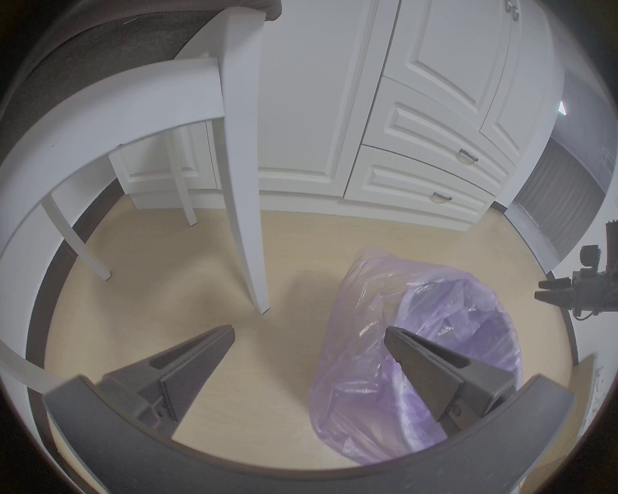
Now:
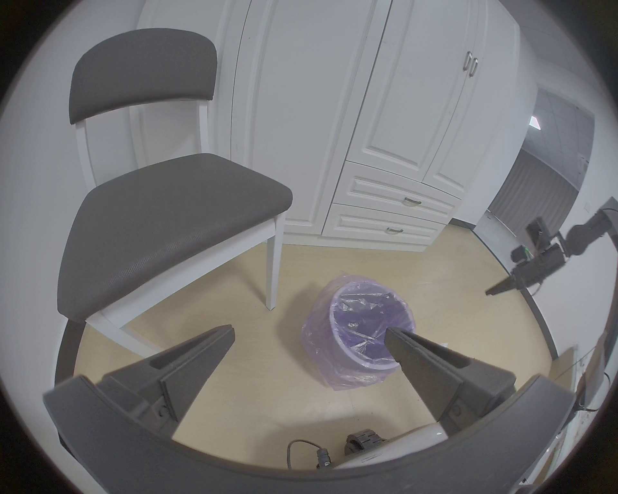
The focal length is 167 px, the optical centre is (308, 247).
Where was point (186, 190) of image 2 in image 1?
out of view
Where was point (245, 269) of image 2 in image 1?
[227, 250]
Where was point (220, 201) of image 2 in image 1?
out of view
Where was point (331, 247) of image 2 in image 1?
[356, 217]
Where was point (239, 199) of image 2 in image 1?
out of view
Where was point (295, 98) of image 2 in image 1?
out of view
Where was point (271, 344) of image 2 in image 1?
[260, 373]
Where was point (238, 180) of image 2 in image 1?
out of view
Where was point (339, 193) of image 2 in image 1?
[373, 129]
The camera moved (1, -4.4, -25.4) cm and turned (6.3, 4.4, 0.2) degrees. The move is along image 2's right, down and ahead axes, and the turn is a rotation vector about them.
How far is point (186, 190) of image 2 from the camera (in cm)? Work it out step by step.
Same point in image 1: out of view, so can't triangulate
Estimated depth: about 23.3 cm
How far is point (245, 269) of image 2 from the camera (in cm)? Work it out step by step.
Same point in image 1: (227, 250)
Lens distortion: small
Corrected for the turn = (227, 250) rotated by (-6.3, -4.4, -0.2) degrees = (210, 269)
Disparity in x = 210 - 245 = -35 px
Pixels from centre = 210 - 308 = -98 px
Depth = (focal length * move right - pixels from centre * move ahead) / disparity = (167 * 1 - (-98) * (-25.4)) / (-35) = (167 - 2489.2) / (-35) = -2322.2 / (-35) = 66.3 cm
